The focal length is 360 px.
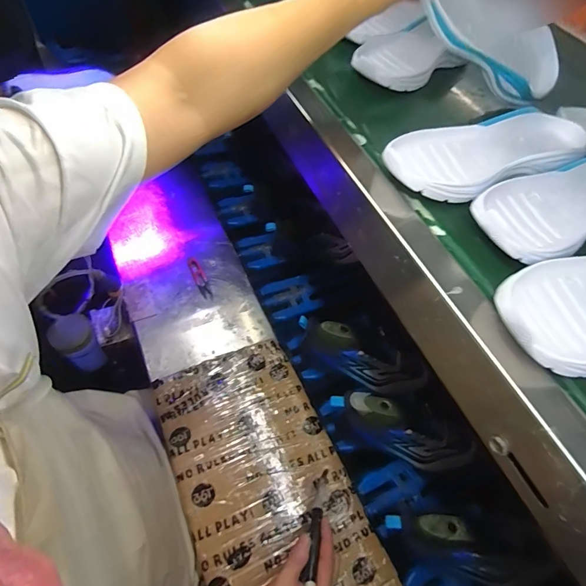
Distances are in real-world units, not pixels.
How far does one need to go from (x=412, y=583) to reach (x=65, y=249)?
64.6cm

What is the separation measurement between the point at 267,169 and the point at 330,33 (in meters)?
0.583

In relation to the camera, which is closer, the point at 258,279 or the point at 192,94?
the point at 192,94

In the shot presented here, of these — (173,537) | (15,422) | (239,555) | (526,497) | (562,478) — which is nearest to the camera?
(15,422)

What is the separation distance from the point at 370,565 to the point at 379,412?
0.681ft

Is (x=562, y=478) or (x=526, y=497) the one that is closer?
(x=562, y=478)

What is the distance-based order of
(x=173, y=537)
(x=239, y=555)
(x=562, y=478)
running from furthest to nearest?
1. (x=239, y=555)
2. (x=173, y=537)
3. (x=562, y=478)

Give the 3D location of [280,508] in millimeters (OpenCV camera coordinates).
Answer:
(-19, 319, 540)

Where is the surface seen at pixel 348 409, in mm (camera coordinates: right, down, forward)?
(88, 184, 578)

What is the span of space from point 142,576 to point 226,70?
0.457 meters

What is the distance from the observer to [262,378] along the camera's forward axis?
637mm

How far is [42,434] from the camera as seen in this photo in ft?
0.788

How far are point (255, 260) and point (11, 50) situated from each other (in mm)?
1126

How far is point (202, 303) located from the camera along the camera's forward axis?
717 mm

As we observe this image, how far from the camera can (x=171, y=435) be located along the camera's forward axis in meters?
0.576

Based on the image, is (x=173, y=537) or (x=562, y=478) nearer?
(x=562, y=478)

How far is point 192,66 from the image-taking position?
1.054 feet

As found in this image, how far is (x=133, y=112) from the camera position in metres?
0.279

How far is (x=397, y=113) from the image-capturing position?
62.4 cm

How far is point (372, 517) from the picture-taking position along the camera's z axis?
22.62 inches

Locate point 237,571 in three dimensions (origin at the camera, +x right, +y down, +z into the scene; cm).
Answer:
(-7.5, 37.7, 49.4)

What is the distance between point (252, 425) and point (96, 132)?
1.554 feet

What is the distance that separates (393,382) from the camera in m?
0.681
